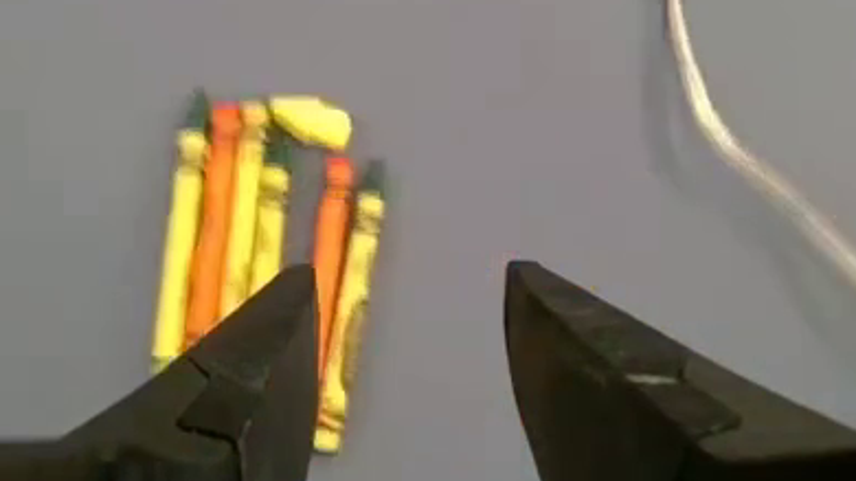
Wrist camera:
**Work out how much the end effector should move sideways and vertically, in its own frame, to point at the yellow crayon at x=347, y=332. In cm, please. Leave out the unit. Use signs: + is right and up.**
[-0.9, -6.6]

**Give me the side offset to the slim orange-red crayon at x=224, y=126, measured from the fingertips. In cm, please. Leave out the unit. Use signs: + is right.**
-4.7

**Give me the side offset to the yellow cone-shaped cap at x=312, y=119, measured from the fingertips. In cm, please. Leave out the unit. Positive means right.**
-2.1

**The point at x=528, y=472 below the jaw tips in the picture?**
Yes.

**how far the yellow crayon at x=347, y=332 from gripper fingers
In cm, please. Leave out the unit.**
11.9

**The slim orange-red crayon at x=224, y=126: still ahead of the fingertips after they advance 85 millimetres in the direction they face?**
Yes.

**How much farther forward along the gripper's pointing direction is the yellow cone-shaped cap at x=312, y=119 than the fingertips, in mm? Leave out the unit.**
125

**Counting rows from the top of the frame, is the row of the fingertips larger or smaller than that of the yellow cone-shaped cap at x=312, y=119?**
Larger.

